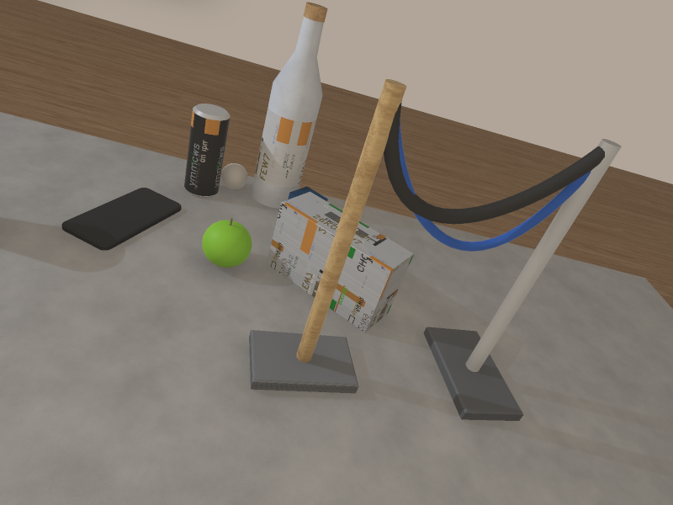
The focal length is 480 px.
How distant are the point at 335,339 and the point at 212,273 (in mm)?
181

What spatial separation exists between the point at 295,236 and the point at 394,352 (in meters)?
0.188

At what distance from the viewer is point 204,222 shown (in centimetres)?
69.0

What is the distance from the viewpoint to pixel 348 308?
0.590 metres

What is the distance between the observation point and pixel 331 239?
570 millimetres

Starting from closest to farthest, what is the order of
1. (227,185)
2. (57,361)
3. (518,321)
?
(57,361), (518,321), (227,185)

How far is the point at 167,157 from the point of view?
2.691 ft

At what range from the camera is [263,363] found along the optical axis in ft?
1.595

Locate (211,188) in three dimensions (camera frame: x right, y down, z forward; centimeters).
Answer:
(-19.4, -9.9, 73.9)

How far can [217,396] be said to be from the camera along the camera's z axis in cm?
45.7

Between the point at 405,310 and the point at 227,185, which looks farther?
the point at 227,185

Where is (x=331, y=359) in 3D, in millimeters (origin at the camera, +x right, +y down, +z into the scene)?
(-6, 116, 516)

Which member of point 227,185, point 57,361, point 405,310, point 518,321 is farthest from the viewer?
point 227,185

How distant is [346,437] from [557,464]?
0.763ft

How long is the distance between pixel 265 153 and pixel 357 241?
260mm

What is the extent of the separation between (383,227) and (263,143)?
24.7 cm

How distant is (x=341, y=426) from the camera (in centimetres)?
46.7

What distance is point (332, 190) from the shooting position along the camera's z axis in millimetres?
2943

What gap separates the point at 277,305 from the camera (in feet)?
1.922

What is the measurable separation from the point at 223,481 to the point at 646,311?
783 millimetres

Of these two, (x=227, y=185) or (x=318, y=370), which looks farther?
(x=227, y=185)

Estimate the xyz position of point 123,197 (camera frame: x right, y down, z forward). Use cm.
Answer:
(-30.1, -7.8, 67.1)
